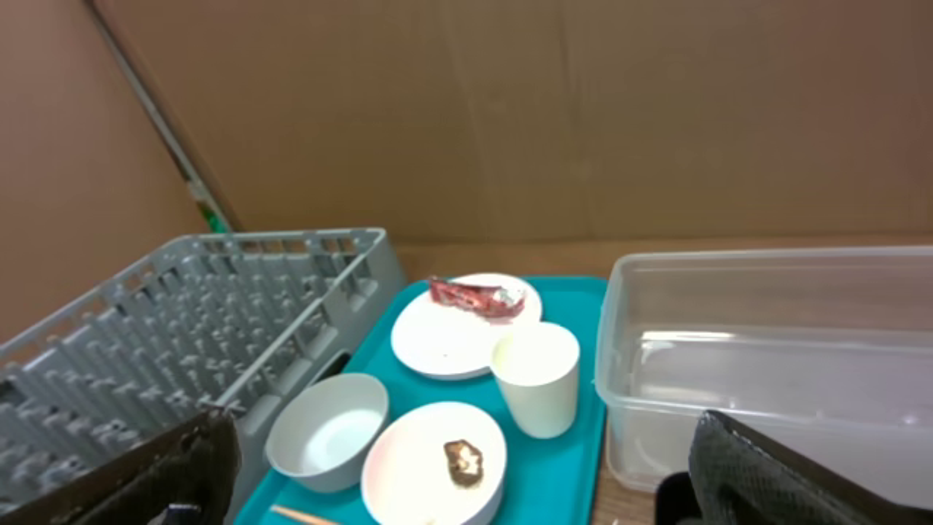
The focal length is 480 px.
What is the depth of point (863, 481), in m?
0.29
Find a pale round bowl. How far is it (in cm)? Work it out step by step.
Position in the image: (328, 425)
Opposite edges: (301, 484), (352, 374)
Apparent size = √((352 − 301)² + (484 − 374)²) = 121 px
True size ≈ 12.1 cm
Distance from the camera = focal length × true size / apparent size = 480 × 12.1 / 121 = 48.0 cm
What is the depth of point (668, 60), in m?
0.54
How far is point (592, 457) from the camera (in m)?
0.39
